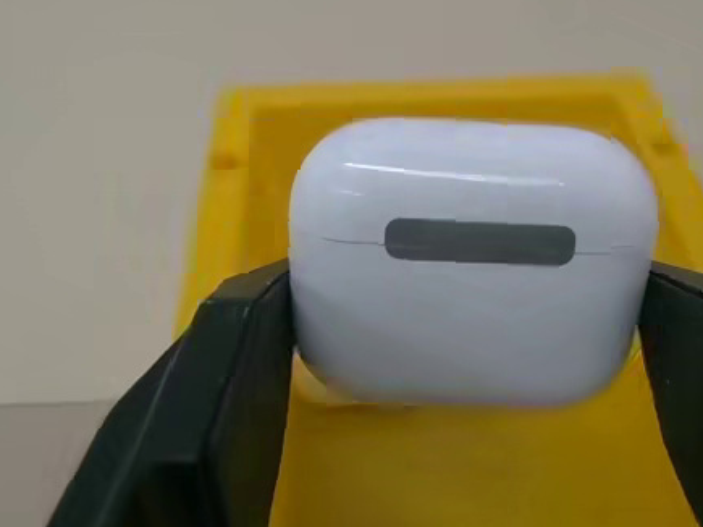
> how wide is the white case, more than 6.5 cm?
no
